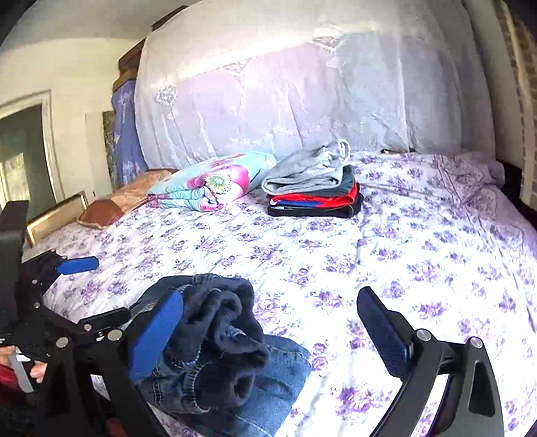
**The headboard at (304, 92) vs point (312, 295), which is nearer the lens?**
point (312, 295)

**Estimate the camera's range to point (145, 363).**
approx. 6.1 centimetres

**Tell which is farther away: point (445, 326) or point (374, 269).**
point (374, 269)

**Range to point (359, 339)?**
approx. 22.6 centimetres

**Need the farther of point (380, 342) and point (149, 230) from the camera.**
point (149, 230)

